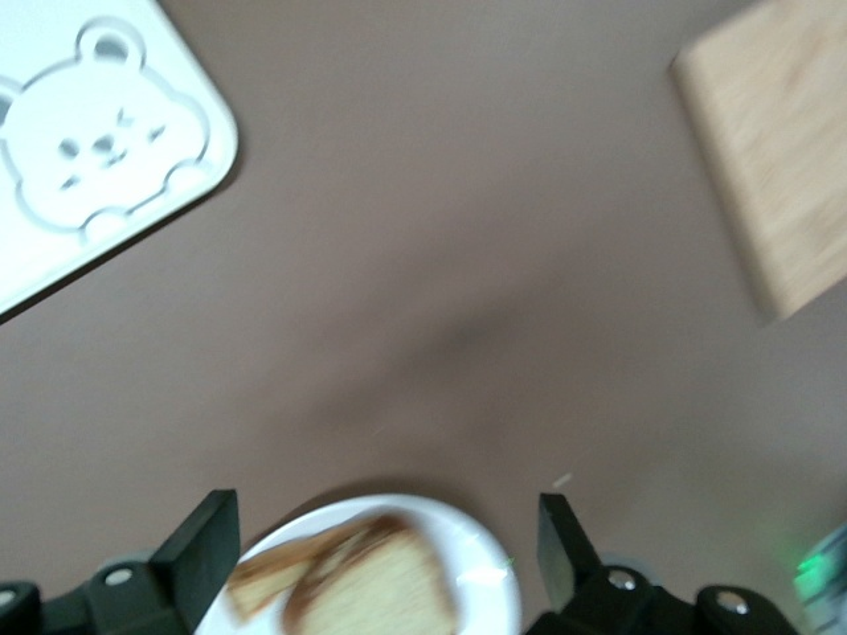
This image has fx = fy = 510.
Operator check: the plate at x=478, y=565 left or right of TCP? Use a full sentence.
Compared with the jaws, the plate at x=478, y=565 is off to the right.
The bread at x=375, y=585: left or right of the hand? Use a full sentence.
The bread at x=375, y=585 lies to the gripper's left.
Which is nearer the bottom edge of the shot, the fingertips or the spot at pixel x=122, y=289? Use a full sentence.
The fingertips are closer to the bottom edge than the spot at pixel x=122, y=289.
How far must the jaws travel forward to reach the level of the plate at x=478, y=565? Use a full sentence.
The approach depth from the fingertips to the plate at x=478, y=565 is about 7.6 inches.
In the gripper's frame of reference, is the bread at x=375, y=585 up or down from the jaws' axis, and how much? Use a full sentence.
The tool-frame vertical offset from the gripper line to the bread at x=375, y=585 comes out to 4.8 inches down.
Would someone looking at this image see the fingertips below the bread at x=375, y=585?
No.
